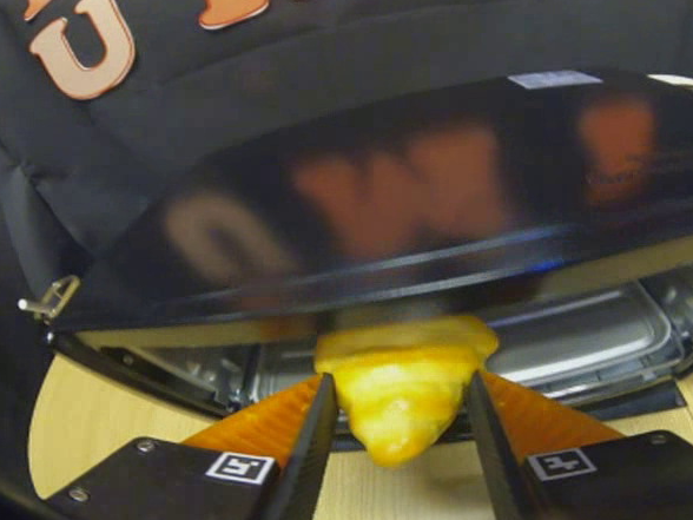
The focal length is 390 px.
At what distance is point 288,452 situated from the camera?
0.097m

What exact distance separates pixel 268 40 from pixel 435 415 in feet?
2.088

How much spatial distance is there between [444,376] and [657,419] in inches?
6.64

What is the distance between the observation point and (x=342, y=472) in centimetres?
23.5

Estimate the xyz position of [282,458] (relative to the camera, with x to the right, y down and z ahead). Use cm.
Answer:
(-2.0, 6.3, 9.4)

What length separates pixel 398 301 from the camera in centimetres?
10.6

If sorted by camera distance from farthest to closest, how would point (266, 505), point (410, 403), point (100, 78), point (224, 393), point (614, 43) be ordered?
1. point (100, 78)
2. point (614, 43)
3. point (224, 393)
4. point (410, 403)
5. point (266, 505)

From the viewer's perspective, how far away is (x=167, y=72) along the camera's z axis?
0.579 m

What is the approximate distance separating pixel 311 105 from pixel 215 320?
589 mm

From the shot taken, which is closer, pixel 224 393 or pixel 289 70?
pixel 224 393

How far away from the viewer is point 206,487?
0.068 meters

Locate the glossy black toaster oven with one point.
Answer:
(463, 197)

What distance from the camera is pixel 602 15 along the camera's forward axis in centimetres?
38.8

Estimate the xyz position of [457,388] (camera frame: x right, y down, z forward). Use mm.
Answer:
(46, 64, 153)

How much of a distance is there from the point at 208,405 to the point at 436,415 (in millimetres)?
151

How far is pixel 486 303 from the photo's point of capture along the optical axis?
10.4 cm

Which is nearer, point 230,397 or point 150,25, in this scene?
point 230,397

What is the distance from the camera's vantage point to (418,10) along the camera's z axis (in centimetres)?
45.8
